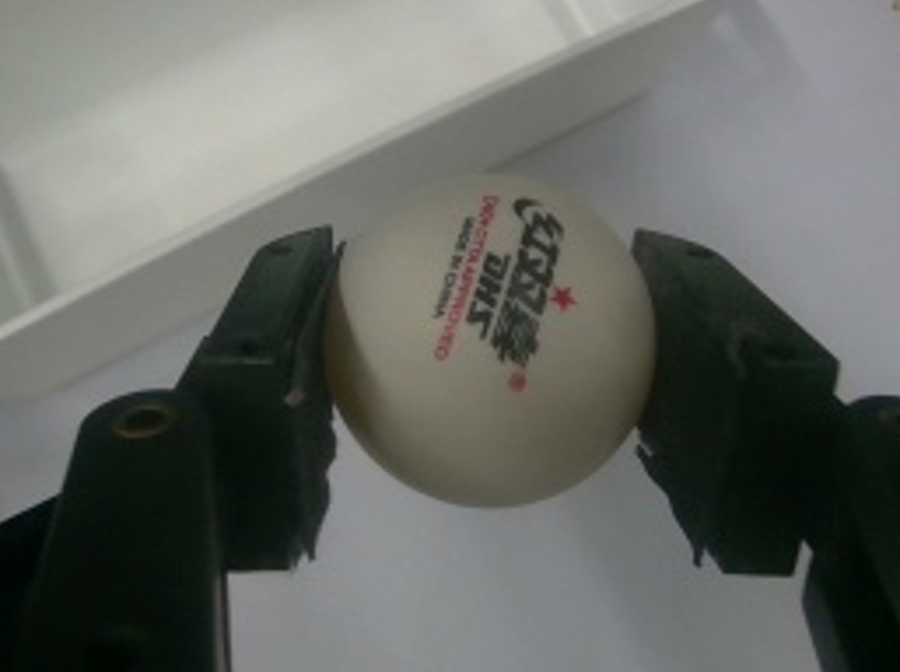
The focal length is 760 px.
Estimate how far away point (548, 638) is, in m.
0.249
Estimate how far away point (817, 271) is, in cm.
28.0
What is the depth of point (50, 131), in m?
0.276
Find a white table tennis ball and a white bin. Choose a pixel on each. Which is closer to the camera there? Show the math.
White table tennis ball: pixel (492, 309), depth ≈ 8.4 cm
White bin: pixel (152, 89), depth ≈ 28.4 cm
Depths: 8.4 < 28.4
Closer to the camera: white table tennis ball
